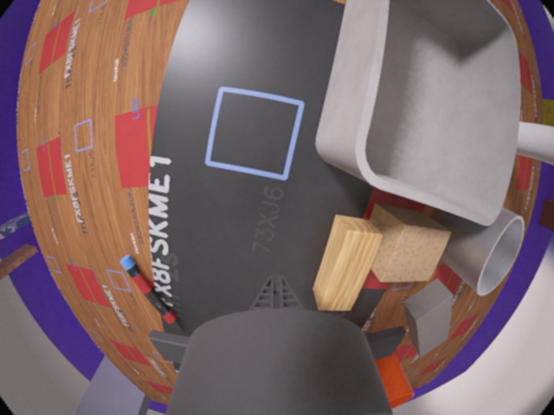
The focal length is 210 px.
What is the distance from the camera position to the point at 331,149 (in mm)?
122

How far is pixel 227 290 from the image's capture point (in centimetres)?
21.0

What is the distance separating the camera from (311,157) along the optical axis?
0.167m

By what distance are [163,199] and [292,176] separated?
0.121 m

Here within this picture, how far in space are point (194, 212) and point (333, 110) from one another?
144mm

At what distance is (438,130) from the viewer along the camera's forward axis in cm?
15.6

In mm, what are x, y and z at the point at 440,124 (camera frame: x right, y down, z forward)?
(165, -84, 153)

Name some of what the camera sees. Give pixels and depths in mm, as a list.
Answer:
- bin (426, 102): 147 mm
- mug (479, 245): 117 mm
- box (407, 244): 137 mm
- block (345, 263): 161 mm
- marker (150, 291): 199 mm

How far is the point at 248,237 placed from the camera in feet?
0.622

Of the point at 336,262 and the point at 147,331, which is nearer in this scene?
the point at 336,262

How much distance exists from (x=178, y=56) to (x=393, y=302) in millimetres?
367

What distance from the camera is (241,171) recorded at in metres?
0.170

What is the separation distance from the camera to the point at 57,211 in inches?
6.90

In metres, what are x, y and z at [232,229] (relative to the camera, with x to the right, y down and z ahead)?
(-0.041, 0.020, 0.187)

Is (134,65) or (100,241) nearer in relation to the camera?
(134,65)

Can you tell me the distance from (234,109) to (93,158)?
0.539 ft

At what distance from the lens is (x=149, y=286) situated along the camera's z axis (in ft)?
0.657
